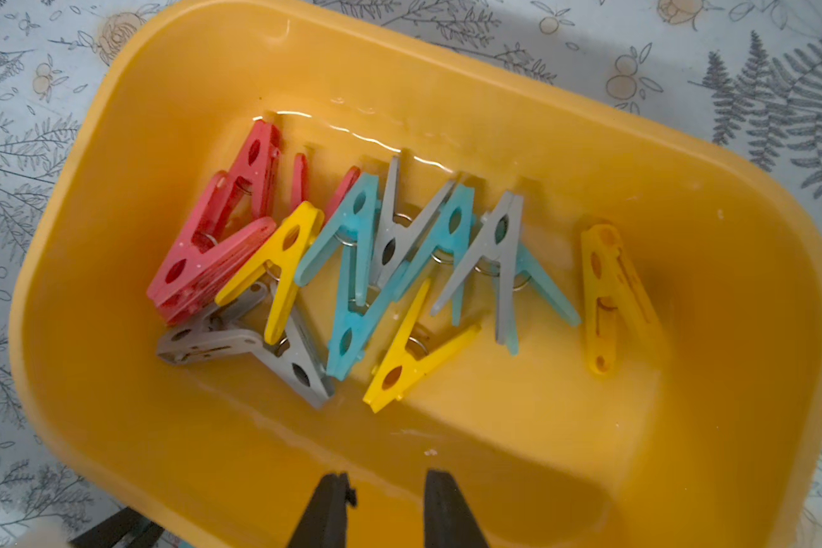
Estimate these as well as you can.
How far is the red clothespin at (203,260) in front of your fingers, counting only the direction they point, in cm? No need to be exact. roughly 10 centimetres
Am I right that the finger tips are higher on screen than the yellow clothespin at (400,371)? no
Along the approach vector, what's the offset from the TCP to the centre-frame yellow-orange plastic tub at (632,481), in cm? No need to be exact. roughly 5 centimetres
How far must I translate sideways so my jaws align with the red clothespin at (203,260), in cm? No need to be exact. left by 8 centimetres
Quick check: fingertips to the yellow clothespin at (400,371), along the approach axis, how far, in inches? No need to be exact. roughly 3 inches
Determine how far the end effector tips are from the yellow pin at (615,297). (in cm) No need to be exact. roughly 12 centimetres
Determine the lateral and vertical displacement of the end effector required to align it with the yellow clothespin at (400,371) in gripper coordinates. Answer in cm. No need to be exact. right by 1 centimetre; down by 4 centimetres
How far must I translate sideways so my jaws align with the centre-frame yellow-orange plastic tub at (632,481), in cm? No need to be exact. right by 10 centimetres
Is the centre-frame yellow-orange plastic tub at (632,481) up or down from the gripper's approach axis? down
